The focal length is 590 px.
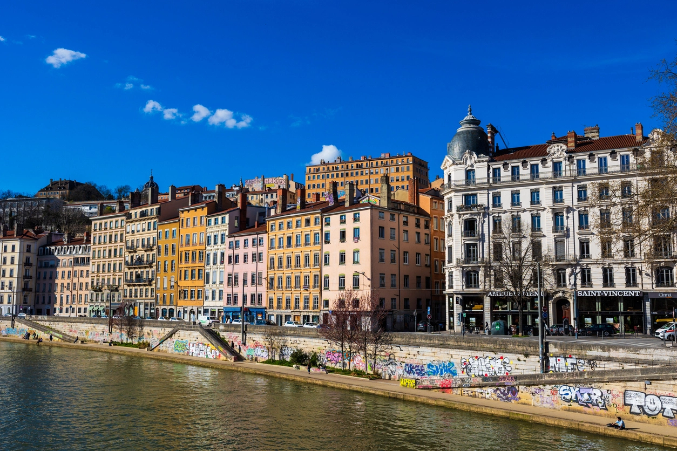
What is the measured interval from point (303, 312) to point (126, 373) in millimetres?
26523

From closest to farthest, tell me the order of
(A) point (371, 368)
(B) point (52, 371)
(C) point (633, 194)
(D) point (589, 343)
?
(C) point (633, 194) → (D) point (589, 343) → (A) point (371, 368) → (B) point (52, 371)

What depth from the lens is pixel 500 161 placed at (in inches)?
2810

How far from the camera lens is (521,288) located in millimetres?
59812

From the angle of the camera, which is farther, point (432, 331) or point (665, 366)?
point (432, 331)

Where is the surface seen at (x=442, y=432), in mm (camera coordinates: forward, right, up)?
(33219, 5863, -11650)

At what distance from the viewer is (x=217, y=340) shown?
223 ft

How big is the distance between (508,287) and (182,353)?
129 ft

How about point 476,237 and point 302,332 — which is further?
point 476,237

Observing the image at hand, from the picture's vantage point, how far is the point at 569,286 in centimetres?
6556

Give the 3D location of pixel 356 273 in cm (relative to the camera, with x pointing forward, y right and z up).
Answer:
(7362, 225, -601)

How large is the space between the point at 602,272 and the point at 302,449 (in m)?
46.2

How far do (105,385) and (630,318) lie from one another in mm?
52618

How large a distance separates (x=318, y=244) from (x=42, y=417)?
44.9 metres

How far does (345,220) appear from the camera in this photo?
76.6 m

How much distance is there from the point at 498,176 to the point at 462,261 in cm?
1120

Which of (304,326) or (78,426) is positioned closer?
(78,426)

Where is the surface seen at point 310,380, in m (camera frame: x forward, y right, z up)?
(49.72, -2.38, -13.04)

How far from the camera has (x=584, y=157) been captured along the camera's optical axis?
67.0 m

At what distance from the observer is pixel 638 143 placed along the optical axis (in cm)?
6619

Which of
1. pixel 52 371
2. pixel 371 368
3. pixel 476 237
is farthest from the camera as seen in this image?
pixel 476 237

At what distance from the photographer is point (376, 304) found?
56094 millimetres

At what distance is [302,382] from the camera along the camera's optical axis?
50281 mm
